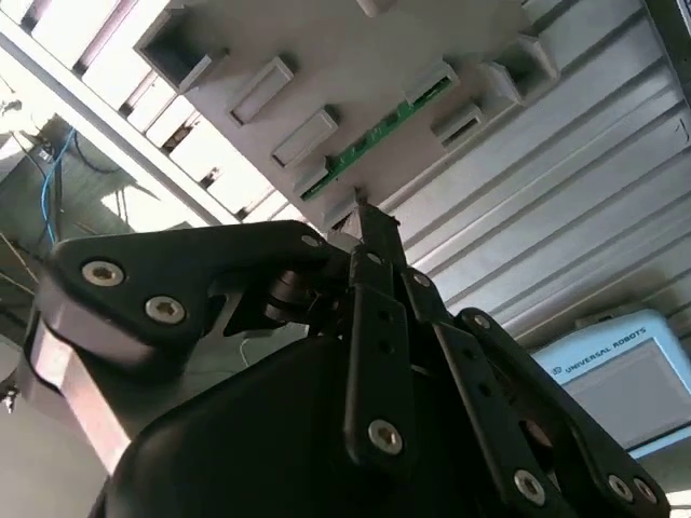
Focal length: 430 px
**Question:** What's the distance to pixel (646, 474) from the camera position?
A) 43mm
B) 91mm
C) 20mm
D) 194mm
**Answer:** B)

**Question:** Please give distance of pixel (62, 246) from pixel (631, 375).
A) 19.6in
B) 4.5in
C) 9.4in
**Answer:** A)

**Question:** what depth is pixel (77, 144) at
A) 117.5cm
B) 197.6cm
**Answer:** A)

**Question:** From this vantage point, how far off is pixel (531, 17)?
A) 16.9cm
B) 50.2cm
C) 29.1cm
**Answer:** C)

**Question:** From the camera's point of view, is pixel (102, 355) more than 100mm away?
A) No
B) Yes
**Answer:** A)

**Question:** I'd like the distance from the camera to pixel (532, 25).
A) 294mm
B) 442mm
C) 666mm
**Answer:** A)

